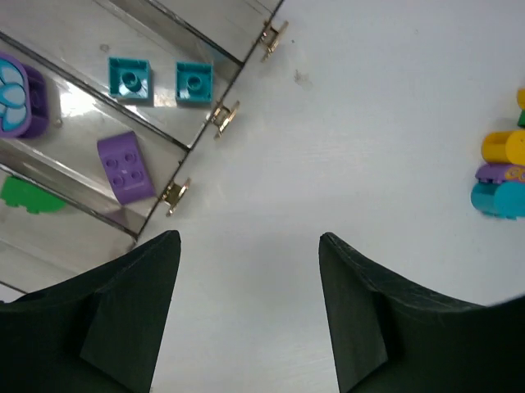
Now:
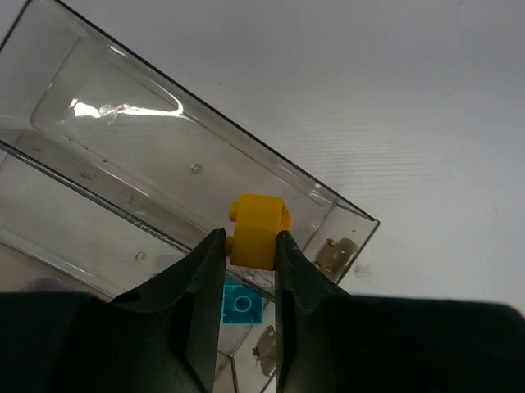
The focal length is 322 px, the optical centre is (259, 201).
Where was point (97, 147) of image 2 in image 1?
out of view
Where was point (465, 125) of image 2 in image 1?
out of view
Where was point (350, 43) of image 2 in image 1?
out of view
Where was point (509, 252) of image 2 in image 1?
[431, 75]
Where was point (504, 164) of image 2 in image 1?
out of view
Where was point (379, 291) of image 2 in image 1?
[319, 100]
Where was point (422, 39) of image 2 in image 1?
out of view
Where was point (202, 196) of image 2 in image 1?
out of view
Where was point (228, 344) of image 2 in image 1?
[186, 137]
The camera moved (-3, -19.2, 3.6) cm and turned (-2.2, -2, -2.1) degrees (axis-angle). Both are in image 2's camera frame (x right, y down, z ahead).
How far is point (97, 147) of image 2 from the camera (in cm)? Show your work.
Match in image 1: out of view, so can't triangulate
Depth ≈ 22.2 cm
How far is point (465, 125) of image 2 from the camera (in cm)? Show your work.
Match in image 1: out of view, so can't triangulate
Depth ≈ 26.8 cm
